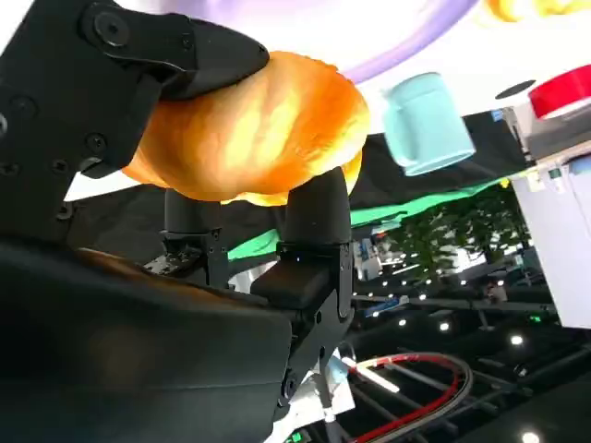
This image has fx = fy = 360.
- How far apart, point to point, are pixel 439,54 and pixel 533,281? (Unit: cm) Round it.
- 578 cm
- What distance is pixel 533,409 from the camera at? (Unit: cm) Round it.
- 317 cm
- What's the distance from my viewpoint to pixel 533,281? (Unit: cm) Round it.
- 506 cm
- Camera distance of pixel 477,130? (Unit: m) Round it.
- 0.93 m
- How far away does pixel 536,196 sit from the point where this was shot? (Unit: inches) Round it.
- 89 in
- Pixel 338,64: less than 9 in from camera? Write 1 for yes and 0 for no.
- 0
